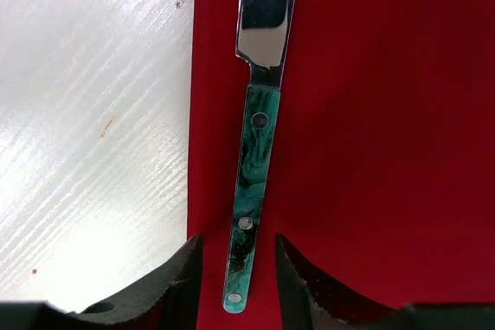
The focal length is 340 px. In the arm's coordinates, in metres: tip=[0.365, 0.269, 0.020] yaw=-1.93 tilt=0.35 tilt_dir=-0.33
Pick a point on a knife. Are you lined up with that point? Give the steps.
Knife: pixel (251, 172)
Where the gripper would land: (236, 226)
Gap right in the picture ~ 0.006 m
Gap up in the picture ~ 0.026 m
Picture right, in the arm's axes = (cos(yaw), sin(yaw)) = (cos(-1.93), sin(-1.93)) = (-0.352, -0.936)
Picture up, in the arm's axes = (-sin(yaw), cos(yaw)) = (0.936, -0.352)
Move = gap right * picture right + gap up * picture up = 0.006 * (-0.352, -0.936) + 0.026 * (0.936, -0.352) = (0.022, -0.015) m
Goal = tip + move = (0.365, 0.269) + (0.022, -0.015) = (0.387, 0.254) m
Length of the move = sqrt(0.022**2 + (-0.015)**2) = 0.027 m
Lined up (within 0.02 m)? 0.027 >= 0.02, so no
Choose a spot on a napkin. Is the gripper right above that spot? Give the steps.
Napkin: pixel (397, 146)
Where the gripper would land: (236, 226)
Gap right in the picture ~ 0.066 m
Gap up in the picture ~ 0.035 m
Picture right, in the arm's axes = (cos(yaw), sin(yaw)) = (cos(-1.93), sin(-1.93)) = (-0.352, -0.936)
Picture up, in the arm's axes = (-sin(yaw), cos(yaw)) = (0.936, -0.352)
Move = gap right * picture right + gap up * picture up = 0.066 * (-0.352, -0.936) + 0.035 * (0.936, -0.352) = (0.010, -0.074) m
Goal = tip + move = (0.365, 0.269) + (0.010, -0.074) = (0.375, 0.195) m
Length of the move = sqrt(0.010**2 + (-0.074)**2) = 0.075 m
Lined up (within 0.02 m)? 0.075 >= 0.02, so no
